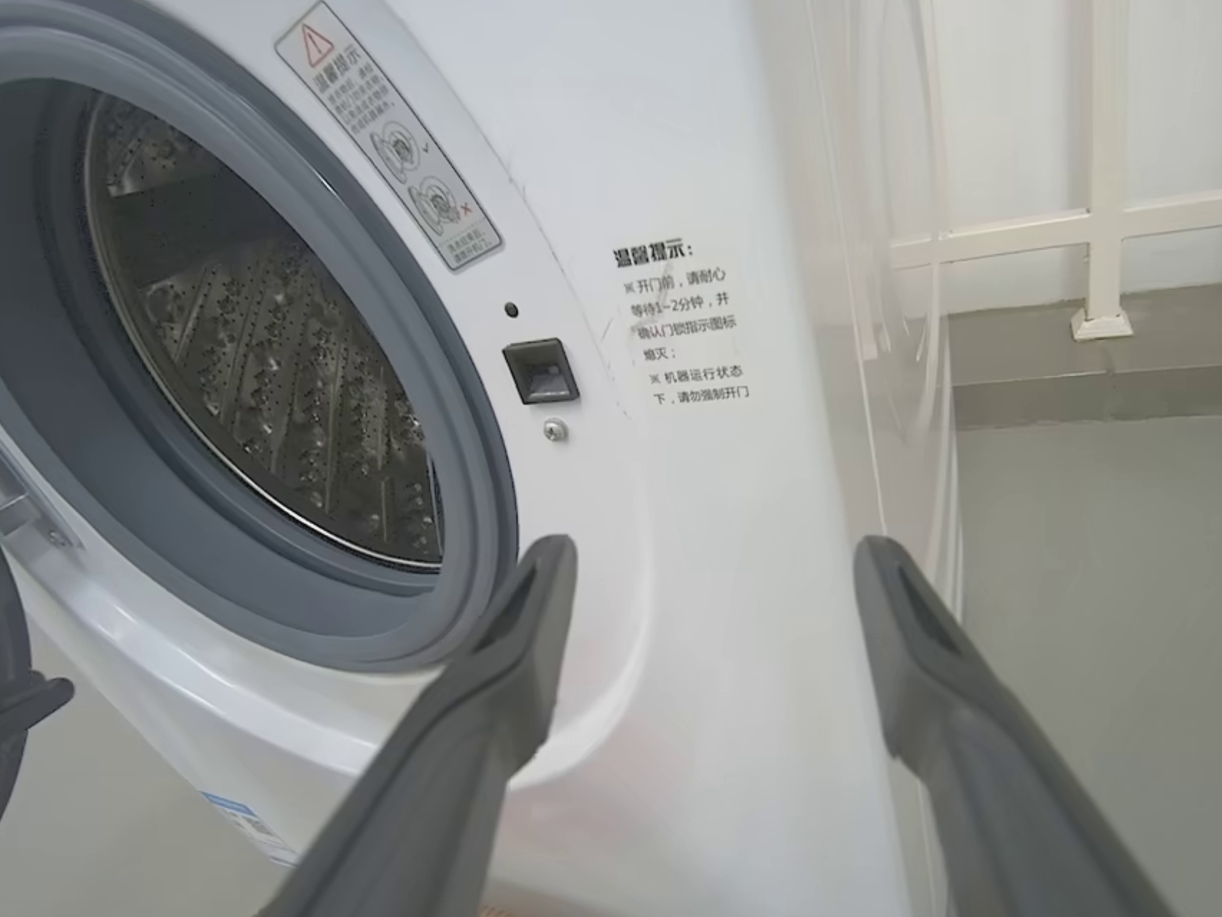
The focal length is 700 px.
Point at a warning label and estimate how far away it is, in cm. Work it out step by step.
Position in the image: (321, 50)
Opposite edges: (298, 21), (484, 254)
Span in the image = sqrt((484 - 298)^2 + (254 - 21)^2) = 298 px
Actual span: about 8.4 cm
Distance from the camera = focal length * actual span / span in the image = 700 * 8.4 / 298 = 19.7 cm
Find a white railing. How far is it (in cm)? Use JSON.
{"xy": [1112, 223], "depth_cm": 85.2}
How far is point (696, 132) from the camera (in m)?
0.164
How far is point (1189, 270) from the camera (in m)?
0.935
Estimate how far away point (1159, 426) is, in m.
0.891
